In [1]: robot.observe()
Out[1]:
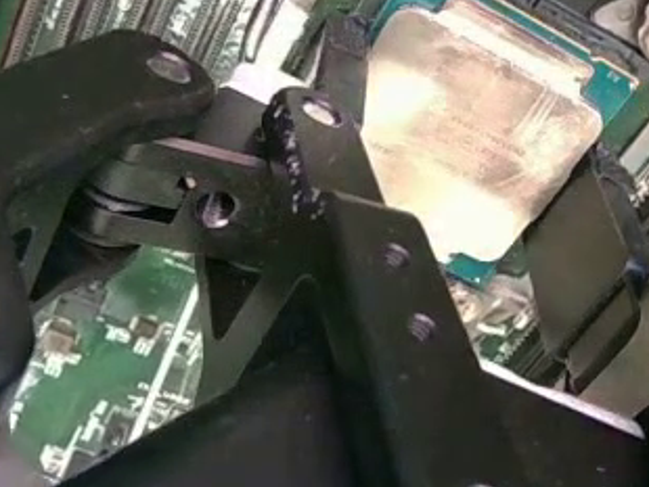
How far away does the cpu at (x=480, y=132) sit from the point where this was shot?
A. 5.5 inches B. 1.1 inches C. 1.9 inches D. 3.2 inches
A
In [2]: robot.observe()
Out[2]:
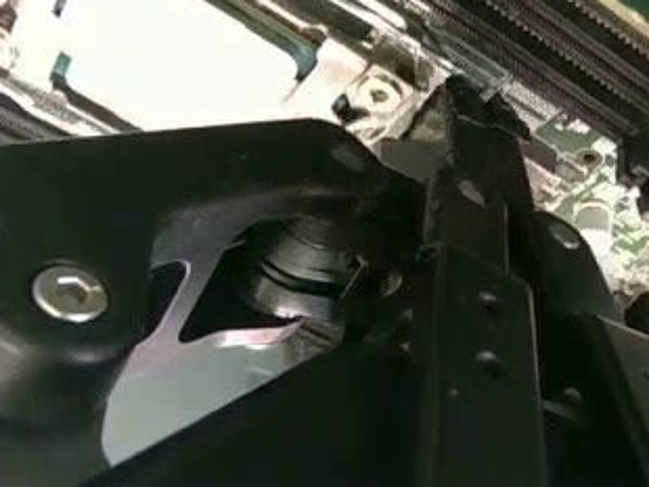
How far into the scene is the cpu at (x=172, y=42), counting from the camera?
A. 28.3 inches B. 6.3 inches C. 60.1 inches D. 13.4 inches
B
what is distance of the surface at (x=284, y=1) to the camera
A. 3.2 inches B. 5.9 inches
B
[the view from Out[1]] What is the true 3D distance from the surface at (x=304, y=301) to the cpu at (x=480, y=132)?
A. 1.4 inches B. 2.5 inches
B
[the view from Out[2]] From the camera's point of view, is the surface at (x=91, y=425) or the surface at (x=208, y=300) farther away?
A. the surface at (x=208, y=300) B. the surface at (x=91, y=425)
A
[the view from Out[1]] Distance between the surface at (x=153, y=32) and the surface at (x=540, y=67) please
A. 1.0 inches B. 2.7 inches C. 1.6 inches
B
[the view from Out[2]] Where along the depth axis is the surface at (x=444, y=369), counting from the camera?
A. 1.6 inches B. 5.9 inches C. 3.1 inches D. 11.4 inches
C
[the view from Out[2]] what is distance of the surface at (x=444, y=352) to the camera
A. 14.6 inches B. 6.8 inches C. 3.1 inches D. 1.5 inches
C
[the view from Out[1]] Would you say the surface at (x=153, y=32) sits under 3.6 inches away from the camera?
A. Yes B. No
B
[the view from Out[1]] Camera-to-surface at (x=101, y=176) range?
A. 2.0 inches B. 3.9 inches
B
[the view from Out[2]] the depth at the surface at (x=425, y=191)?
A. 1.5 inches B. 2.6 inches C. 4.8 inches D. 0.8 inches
C
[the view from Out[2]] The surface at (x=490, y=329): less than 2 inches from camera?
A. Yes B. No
B
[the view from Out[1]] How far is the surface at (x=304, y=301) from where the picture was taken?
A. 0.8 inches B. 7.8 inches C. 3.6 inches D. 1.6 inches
C
